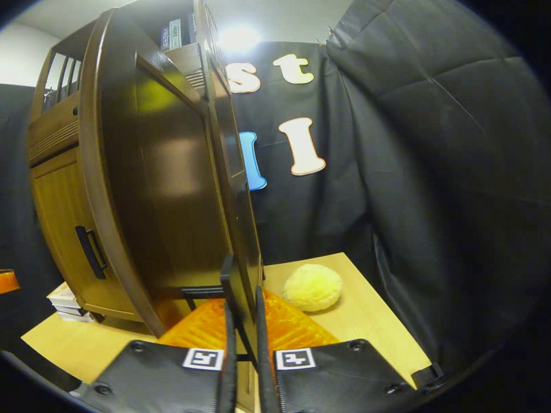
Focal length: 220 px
### Which is the more faraway one, point (72, 137) or point (253, 60)?
Point (253, 60).

### Estimate the camera's range to point (99, 293). Use meters. A rough figure will do.
0.40 metres.

### Estimate the distance between the camera and point (290, 146). Use meters. A rough figure will do.
1.21 metres.

### Estimate the depth separation of point (283, 233) relative to point (92, 139). Use meters. A rough figure will do.
1.15 metres.

### Camera distance of point (98, 208)? Use meters. A rough figure will do.
0.07 metres.

### What's the straight distance from point (98, 208) over to point (72, 137)? Use meters. A rough figure will do.
0.47 metres.

